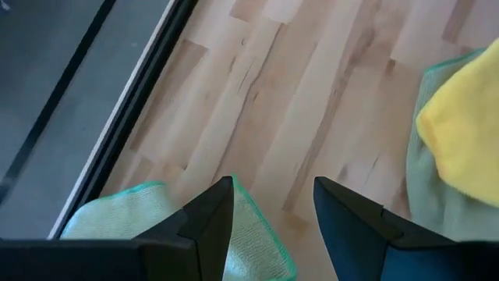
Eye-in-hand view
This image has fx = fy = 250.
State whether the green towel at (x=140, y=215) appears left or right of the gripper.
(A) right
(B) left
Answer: B
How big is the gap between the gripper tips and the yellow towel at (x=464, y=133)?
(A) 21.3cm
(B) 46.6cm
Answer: A
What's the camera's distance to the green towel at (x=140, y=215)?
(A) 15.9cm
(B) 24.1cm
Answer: B
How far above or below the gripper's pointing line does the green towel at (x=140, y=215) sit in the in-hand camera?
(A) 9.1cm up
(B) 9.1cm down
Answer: B
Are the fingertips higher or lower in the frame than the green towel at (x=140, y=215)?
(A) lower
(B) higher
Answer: B
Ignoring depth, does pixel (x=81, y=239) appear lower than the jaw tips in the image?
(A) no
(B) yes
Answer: B
